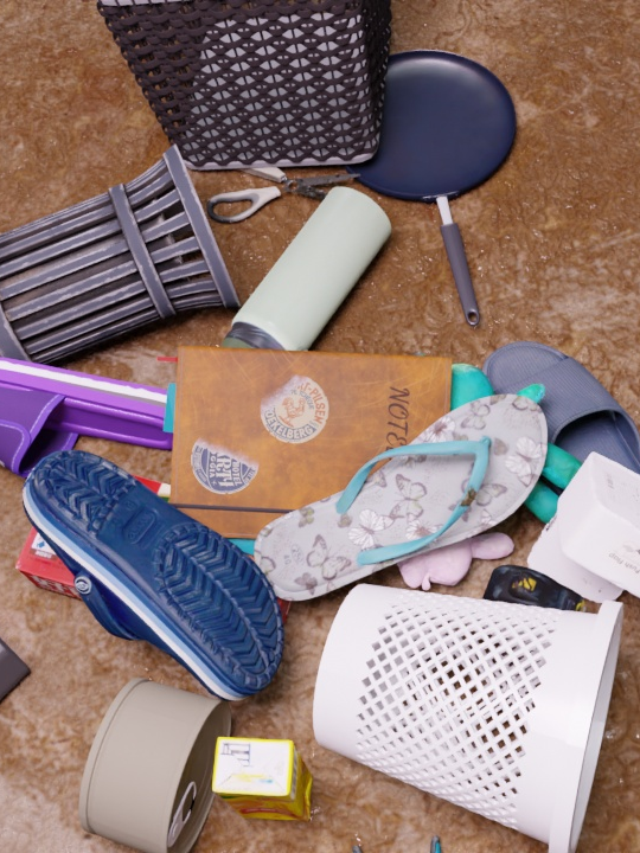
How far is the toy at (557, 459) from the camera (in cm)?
94.6
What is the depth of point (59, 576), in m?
0.932
